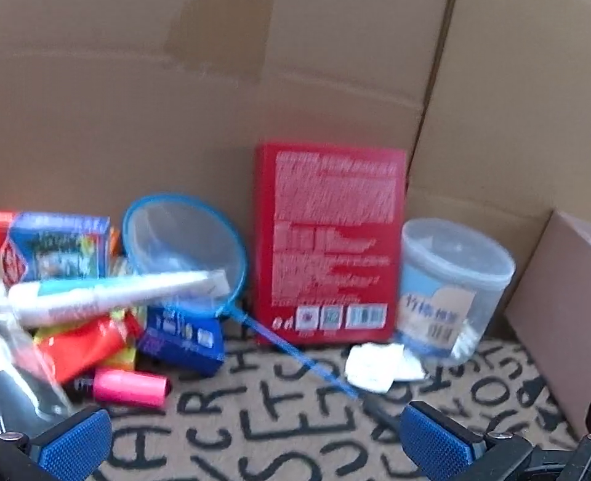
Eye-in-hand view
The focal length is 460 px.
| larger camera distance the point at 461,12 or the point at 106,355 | The point at 461,12 |
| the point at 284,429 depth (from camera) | 250 mm |
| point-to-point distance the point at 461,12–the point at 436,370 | 271 mm |
